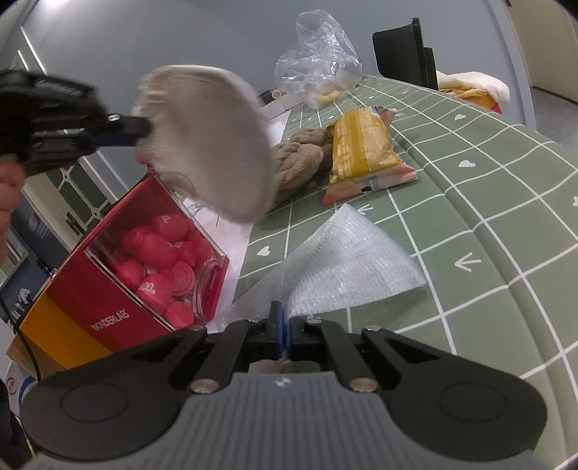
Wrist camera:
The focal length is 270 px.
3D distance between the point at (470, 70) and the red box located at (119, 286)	1355 mm
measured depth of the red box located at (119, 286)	154 mm
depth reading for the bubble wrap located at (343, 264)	134 mm
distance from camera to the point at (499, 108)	610 mm
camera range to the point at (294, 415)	46 mm
